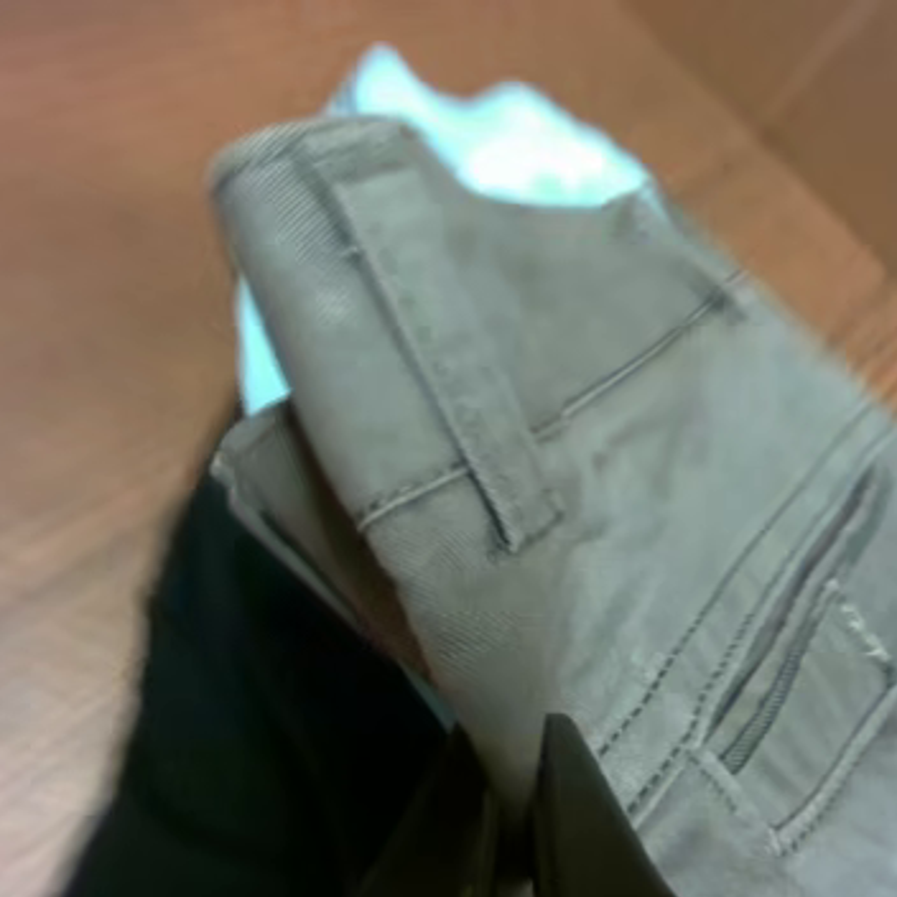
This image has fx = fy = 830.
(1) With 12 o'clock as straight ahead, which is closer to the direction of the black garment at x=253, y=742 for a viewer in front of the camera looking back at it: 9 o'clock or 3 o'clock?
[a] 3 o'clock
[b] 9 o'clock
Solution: a
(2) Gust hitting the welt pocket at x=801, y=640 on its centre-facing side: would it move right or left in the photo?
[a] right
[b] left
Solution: a
